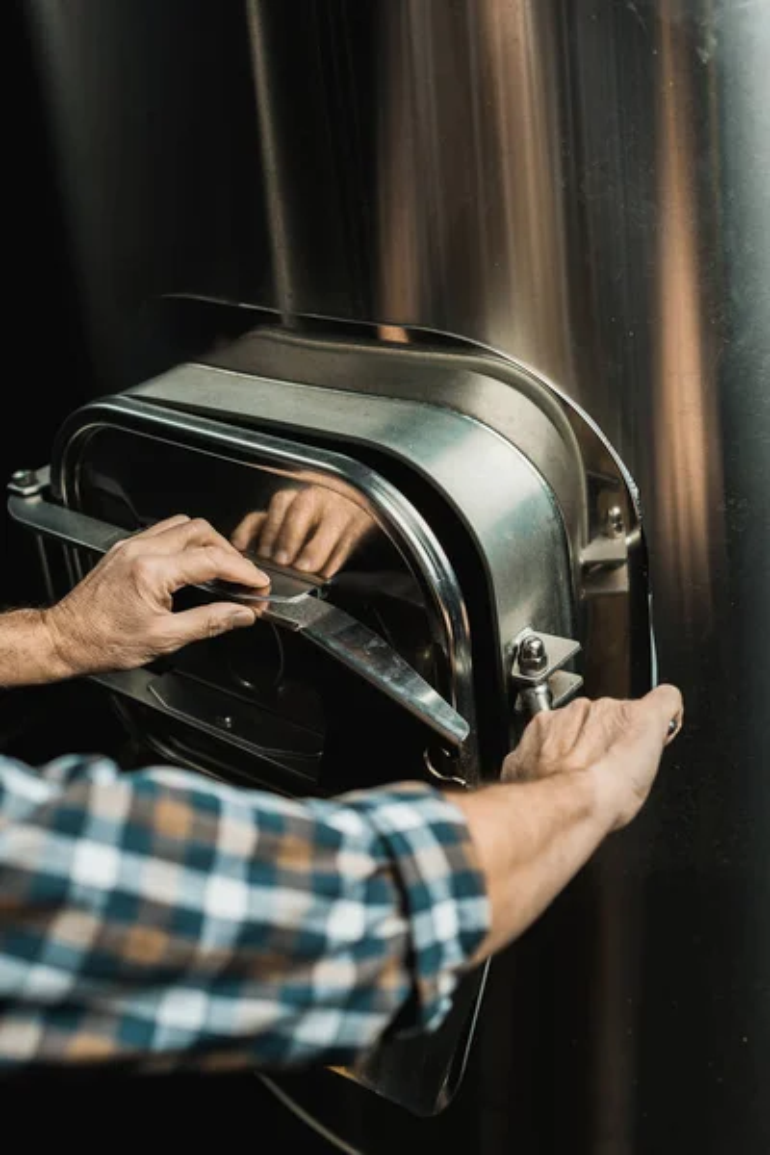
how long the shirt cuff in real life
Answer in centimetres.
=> 14cm.
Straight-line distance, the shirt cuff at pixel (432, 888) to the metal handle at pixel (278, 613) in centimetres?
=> 35cm.
